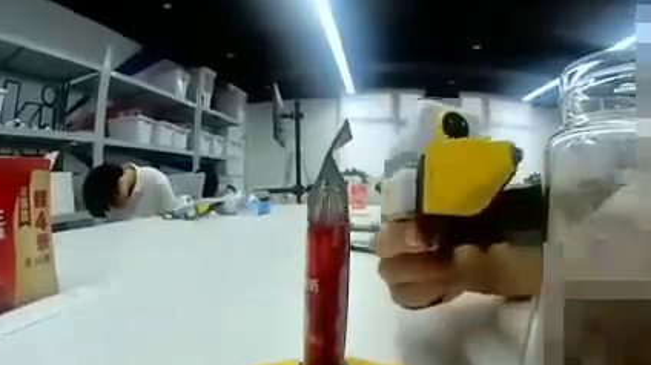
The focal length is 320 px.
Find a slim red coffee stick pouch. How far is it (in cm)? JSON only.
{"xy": [329, 223], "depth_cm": 8.8}
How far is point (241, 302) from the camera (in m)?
0.331
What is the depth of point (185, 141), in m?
3.131
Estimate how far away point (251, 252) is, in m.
0.597
